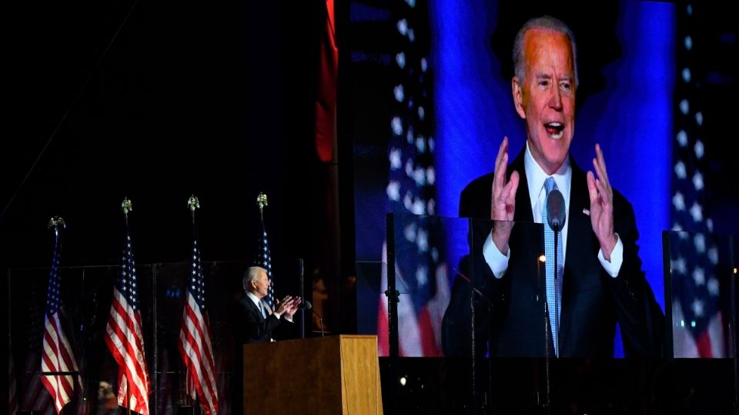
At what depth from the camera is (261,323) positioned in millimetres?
17391

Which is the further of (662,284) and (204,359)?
(662,284)

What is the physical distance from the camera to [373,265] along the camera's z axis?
1930 cm

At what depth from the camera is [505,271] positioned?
53.6 ft

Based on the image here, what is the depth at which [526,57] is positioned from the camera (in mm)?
21859

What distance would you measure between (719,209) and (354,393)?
36.7 ft

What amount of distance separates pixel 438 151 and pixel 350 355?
7993mm

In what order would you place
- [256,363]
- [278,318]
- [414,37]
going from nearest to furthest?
[256,363], [278,318], [414,37]

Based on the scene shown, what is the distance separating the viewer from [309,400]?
12.9 metres

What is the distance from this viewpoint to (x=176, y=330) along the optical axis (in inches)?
733

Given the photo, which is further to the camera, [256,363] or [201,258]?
[201,258]

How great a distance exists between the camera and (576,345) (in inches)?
845

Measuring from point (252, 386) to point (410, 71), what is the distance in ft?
22.1

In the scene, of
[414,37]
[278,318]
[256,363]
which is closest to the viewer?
[256,363]

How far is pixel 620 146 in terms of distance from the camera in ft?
73.9

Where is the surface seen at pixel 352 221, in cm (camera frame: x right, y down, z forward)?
(-13, 11, 1950)

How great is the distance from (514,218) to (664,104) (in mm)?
2394

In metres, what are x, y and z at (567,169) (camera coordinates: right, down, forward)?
(1.80, -0.35, 22.20)

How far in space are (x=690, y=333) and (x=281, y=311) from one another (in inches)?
122

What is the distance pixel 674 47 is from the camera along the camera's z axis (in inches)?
913

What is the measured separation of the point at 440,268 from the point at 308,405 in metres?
3.07

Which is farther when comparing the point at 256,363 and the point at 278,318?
the point at 278,318

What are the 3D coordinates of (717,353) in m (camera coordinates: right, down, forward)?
(2.51, 1.06, 17.67)
